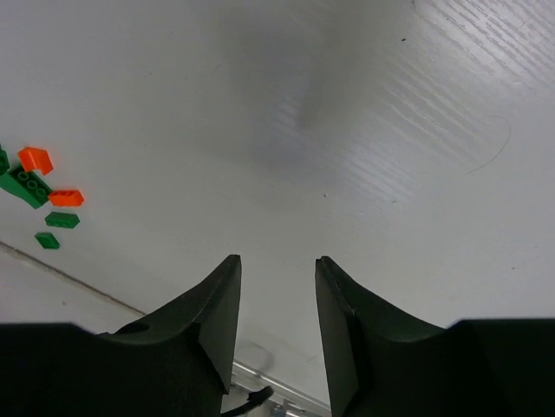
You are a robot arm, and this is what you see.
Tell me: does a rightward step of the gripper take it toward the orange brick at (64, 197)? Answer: No.
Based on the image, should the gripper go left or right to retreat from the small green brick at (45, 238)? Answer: Right.
